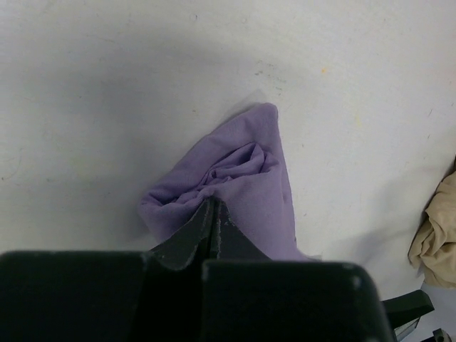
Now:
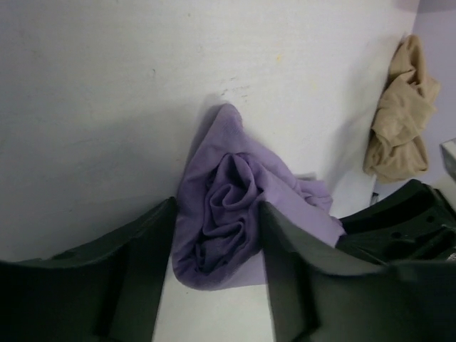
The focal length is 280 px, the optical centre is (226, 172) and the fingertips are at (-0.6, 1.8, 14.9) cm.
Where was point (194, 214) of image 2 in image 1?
[191, 168]
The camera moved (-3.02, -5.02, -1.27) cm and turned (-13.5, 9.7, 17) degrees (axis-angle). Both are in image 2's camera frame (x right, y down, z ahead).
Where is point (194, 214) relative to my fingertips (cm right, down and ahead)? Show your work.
Same point in image 1: (191, 168)
Lens distortion: small
Without the rotation = (191, 168) rotated by (13.5, -9.7, -17) degrees = (130, 119)
Shift in y = 119 - 214 = -95 px
Pixels from centre = 119 - 172 = -53 px
Depth = (focal length · move down - pixels from centre · move ahead) / shift = (280 · (-5.02) - (-53) · (-1.27)) / (-95) = (-1405.6 - 67.31) / (-95) = -1472.91 / (-95) = 15.5 cm
Right of the camera = (x - centre x) · depth / focal length = (194 - 226) · 15.5 / 280 = -1.8 cm
Down from the camera = (y - centre y) · depth / focal length = (214 - 172) · 15.5 / 280 = 2.3 cm
From the fingertips = (right, down, depth) - fingertips = (-1.8, 2.3, 15.5) - (-0.6, 1.8, 14.9) = (-1.2, 0.5, 0.6) cm
Between the fingers? yes
